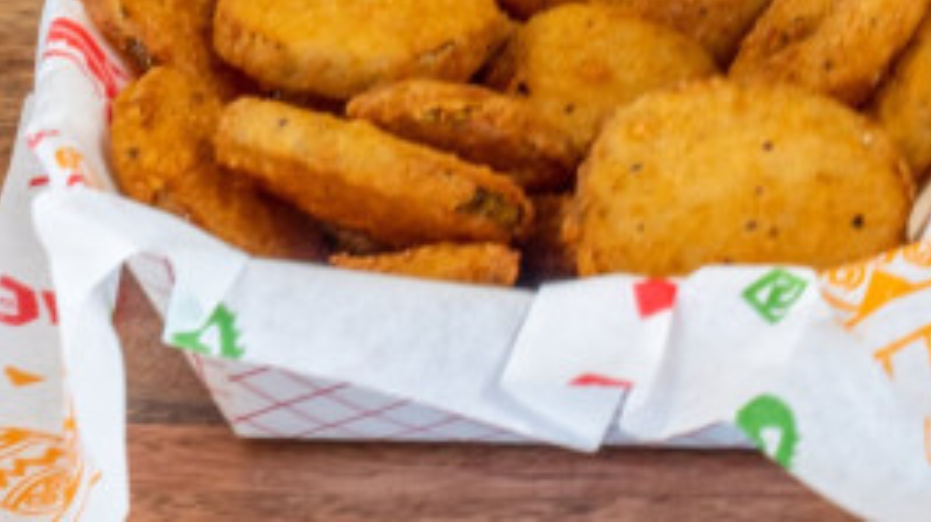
The distance from the fried pickle slice at (736, 183) to the pile of fried pickles at (551, 68) is 6 centimeters.
Seen from the camera, the pile of fried pickles lies at a depth of 52 centimeters.
The fried pickle slice at (736, 183) is at a depth of 48 centimeters.
A string stretched from point (666, 166) to point (40, 376) would measure 12 centimeters.
Out of point (649, 5) and point (911, 317), the one further from the camera is point (649, 5).
The estimated depth of point (666, 166) from the camera is 48 centimeters.
